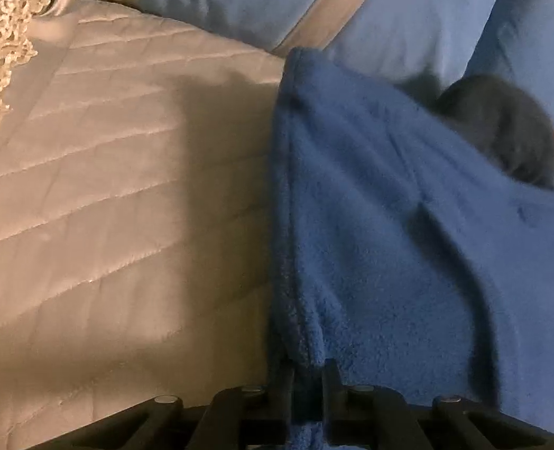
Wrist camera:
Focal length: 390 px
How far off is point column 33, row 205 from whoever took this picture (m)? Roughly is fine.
Roughly 0.17 meters.

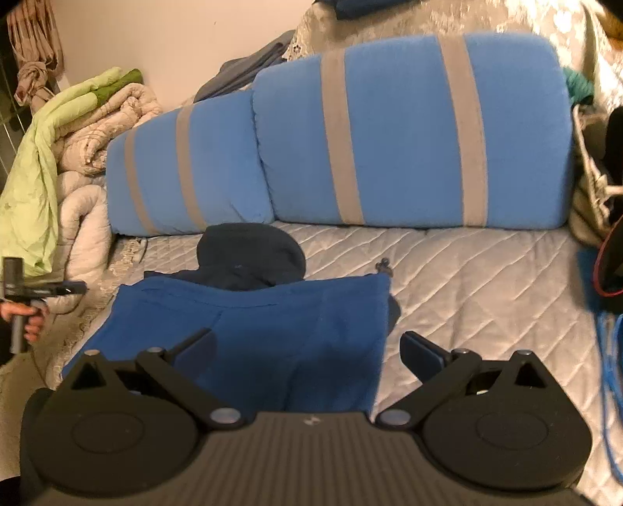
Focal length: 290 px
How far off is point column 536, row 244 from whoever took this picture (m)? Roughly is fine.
Roughly 0.36 meters.

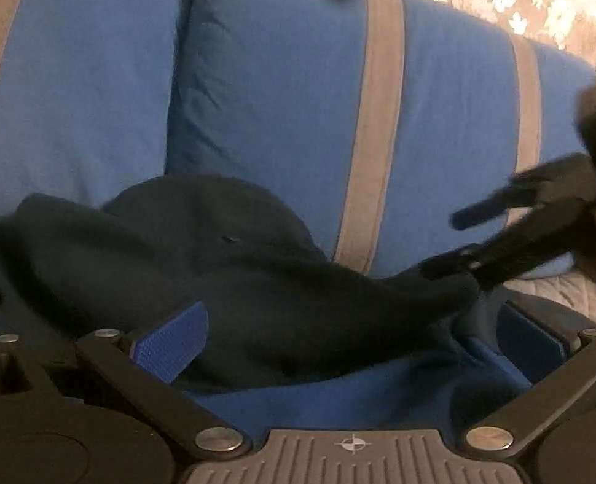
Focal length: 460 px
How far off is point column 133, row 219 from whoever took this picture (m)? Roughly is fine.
Roughly 0.32 meters.

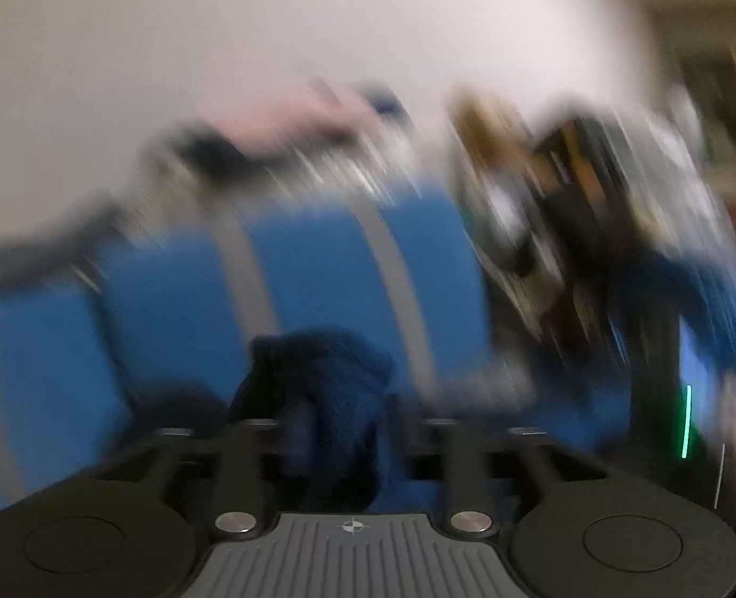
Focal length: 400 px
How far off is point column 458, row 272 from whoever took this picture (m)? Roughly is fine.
Roughly 0.63 meters.

